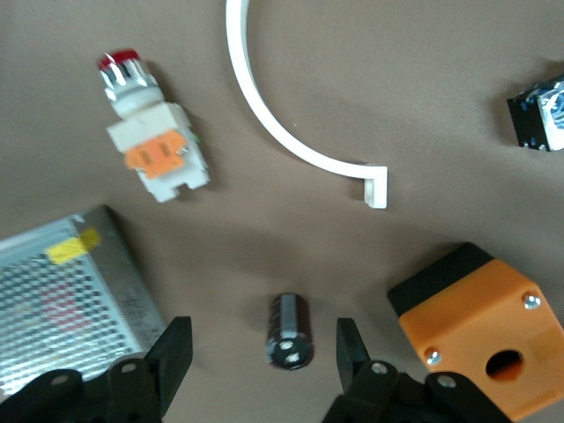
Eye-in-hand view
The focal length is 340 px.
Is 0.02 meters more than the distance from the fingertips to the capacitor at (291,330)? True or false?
false
